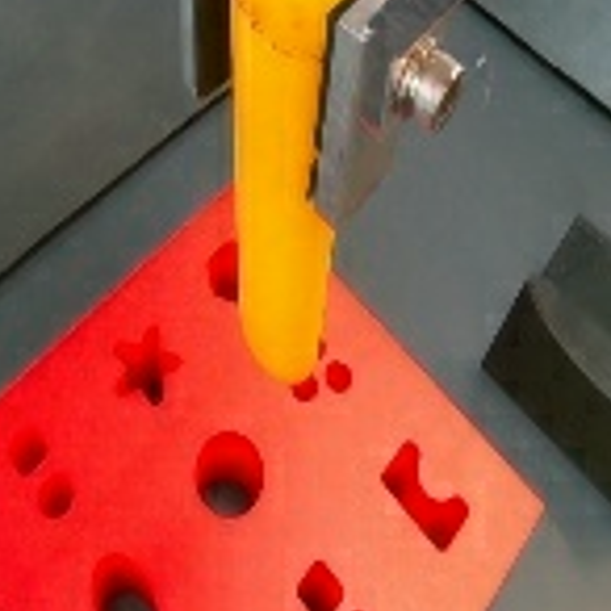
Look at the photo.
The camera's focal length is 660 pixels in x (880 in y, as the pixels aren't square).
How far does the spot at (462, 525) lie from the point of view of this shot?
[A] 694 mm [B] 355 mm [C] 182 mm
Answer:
[B]
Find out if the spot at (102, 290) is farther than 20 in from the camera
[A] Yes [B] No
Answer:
[B]
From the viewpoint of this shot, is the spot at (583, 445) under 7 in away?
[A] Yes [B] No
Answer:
[B]
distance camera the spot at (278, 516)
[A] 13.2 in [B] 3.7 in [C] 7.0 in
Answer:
[A]
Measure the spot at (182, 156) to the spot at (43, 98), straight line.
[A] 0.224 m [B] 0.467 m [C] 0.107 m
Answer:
[C]
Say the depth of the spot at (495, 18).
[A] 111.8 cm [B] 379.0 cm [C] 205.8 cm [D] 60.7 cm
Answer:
[D]
